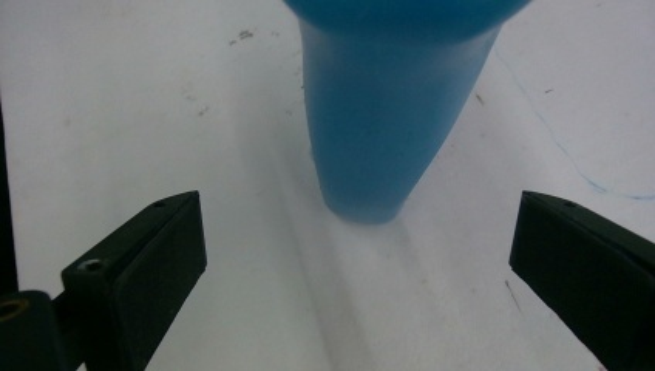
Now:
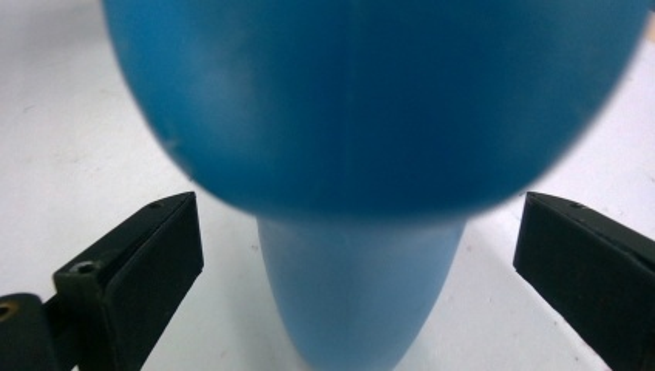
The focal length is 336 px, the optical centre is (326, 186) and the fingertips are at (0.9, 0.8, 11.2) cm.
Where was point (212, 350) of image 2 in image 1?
[251, 189]
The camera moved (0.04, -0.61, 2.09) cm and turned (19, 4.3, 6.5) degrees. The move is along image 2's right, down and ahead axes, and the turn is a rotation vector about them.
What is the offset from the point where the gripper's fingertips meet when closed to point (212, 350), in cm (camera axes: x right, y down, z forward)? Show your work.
In image 1: (251, 189)
Lens distortion: small
Without the rotation = (251, 189) rotated by (-19, -4.3, -6.5) degrees = (226, 317)
Shift in y = 317 − 350 = -33 px
Pixels from centre = 317 − 186 = 131 px
Depth = (focal length × move down − pixels from centre × move ahead) / shift = (336 × (-0.61) − 131 × 2.09) / (-33) = (-204.96 − 273.79) / (-33) = -478.75 / (-33) = 14.5 cm
Right of the camera = (x − centre x) × depth / focal length = (212 − 326) × 14.5 / 336 = -4.9 cm
Down from the camera = (y − centre y) × depth / focal length = (350 − 186) × 14.5 / 336 = 7.1 cm
From the fingertips = (right, down, depth) − fingertips = (-4.9, 7.1, 14.5) − (0.9, 0.8, 11.2) = (-5.8, 6.3, 3.3) cm
Between the fingers? no
